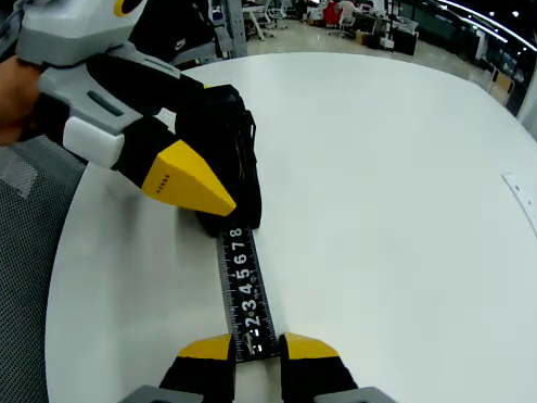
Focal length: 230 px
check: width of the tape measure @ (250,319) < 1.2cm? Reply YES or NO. NO.
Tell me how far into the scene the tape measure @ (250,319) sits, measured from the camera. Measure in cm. 11.7cm, roughly.
